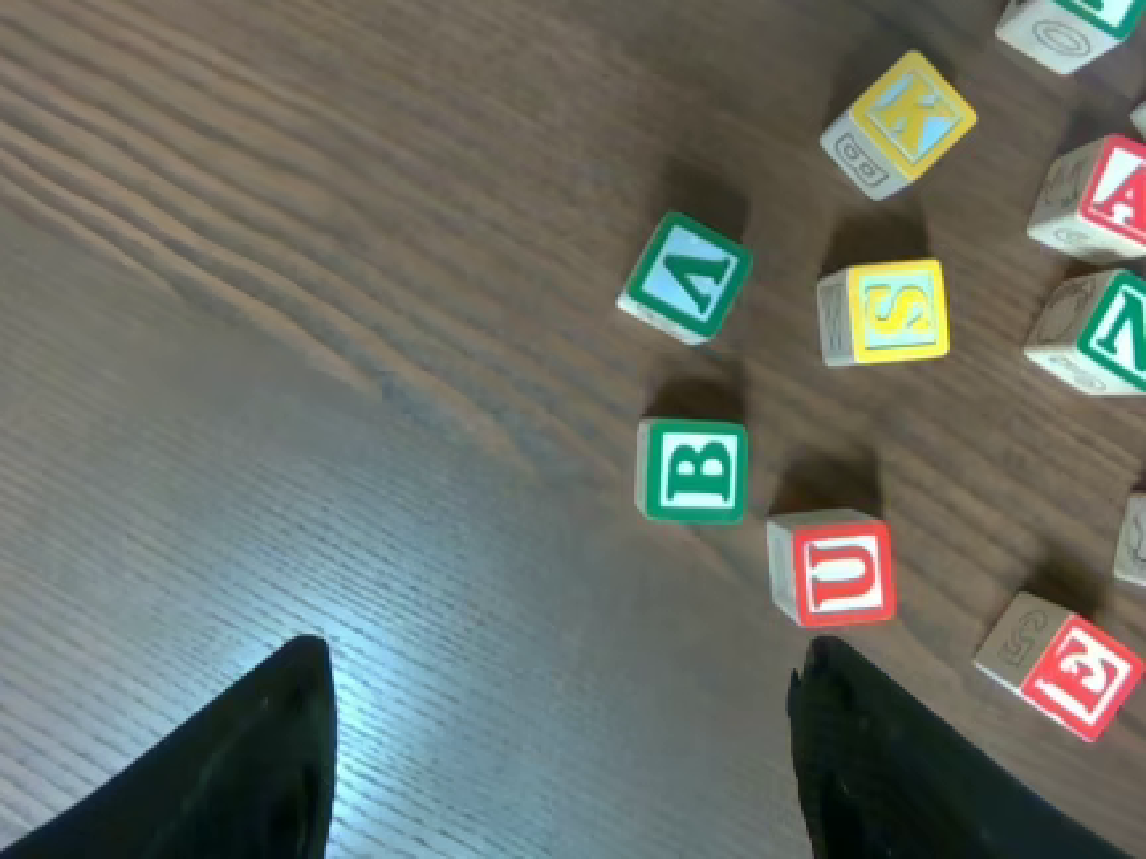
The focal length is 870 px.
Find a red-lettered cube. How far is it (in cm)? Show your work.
Location: (1115, 192)
Edges: (1086, 261), (1135, 141)
Apparent size = sqrt((1135 - 1086)**2 + (261 - 141)**2) = 130 px
Real size ~ 4.0 cm
Depth = focal length * real size / apparent size = 870 * 4.0 / 130 = 26.8 cm
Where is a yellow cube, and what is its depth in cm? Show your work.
Location: (879, 300)
Edges: (822, 319), (946, 307)
Apparent size = sqrt((946 - 822)**2 + (319 - 307)**2) = 125 px
Real size ~ 3.7 cm
Depth = focal length * real size / apparent size = 870 * 3.7 / 125 = 25.8 cm
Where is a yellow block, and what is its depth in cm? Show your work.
Location: (913, 115)
Edges: (878, 80), (945, 151)
Apparent size = sqrt((945 - 878)**2 + (151 - 80)**2) = 98 px
Real size ~ 3.0 cm
Depth = focal length * real size / apparent size = 870 * 3.0 / 98 = 26.6 cm
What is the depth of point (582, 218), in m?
0.291
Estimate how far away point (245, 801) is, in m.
0.071
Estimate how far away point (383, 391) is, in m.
0.289
